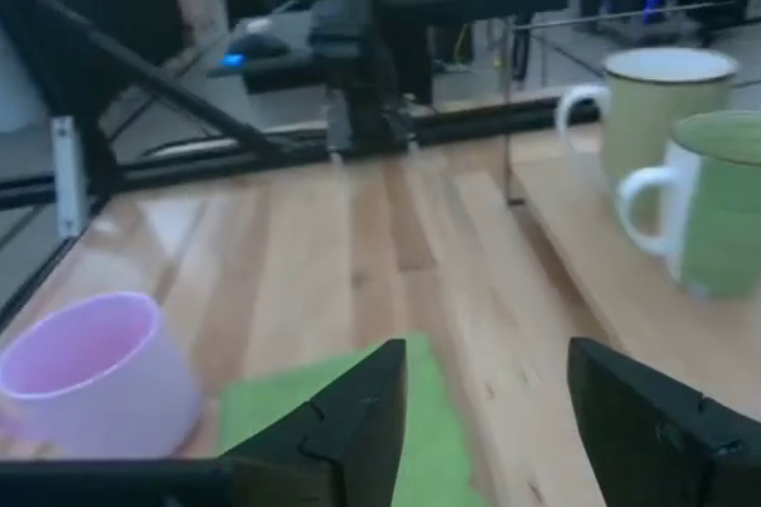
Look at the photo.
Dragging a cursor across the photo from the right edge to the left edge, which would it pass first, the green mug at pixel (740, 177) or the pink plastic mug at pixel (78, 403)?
the green mug

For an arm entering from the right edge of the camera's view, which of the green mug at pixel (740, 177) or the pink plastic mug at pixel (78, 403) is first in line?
the green mug

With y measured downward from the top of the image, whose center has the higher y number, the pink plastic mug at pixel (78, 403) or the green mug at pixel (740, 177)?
the pink plastic mug

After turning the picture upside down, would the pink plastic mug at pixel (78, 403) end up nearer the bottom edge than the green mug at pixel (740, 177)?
no

